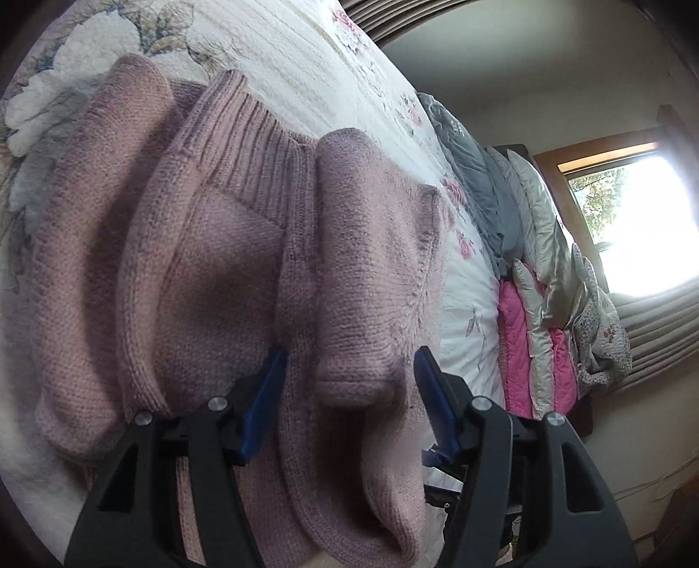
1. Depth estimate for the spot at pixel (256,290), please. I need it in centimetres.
11.5 cm.
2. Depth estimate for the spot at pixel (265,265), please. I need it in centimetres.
11.8 cm.
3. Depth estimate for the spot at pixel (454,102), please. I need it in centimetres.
154.3 cm.
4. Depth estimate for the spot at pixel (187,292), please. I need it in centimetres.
9.1 cm.
